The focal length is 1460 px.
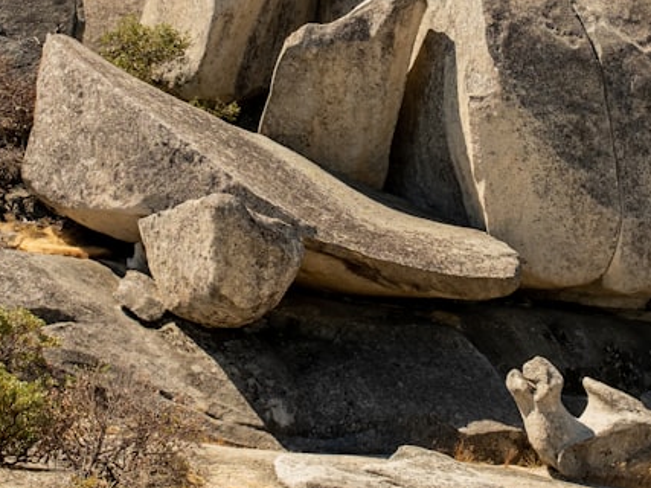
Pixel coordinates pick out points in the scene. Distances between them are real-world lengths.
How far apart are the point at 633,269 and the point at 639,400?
153cm

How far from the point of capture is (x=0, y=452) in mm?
11211

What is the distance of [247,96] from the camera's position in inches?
777

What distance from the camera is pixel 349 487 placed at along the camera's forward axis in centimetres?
942

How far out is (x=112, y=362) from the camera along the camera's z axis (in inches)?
560

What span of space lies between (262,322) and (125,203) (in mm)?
1905

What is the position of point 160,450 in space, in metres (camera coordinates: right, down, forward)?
(-1.28, 1.61, 11.58)

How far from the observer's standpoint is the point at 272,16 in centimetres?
1983

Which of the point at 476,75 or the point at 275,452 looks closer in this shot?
the point at 275,452

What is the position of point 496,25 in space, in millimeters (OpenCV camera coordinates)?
(1966, -2522, 16622)

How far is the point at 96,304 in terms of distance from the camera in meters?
14.9

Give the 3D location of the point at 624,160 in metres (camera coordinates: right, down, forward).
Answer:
(3.49, -0.97, 16.82)

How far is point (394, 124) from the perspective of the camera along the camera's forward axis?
17681mm

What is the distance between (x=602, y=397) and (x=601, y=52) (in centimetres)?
444

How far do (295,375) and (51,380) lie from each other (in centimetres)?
284

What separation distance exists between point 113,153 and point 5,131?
2991 mm

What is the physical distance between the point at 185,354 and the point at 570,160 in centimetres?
500

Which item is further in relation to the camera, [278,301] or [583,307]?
[583,307]

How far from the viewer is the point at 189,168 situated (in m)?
14.8

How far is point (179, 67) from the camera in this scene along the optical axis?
19107 millimetres
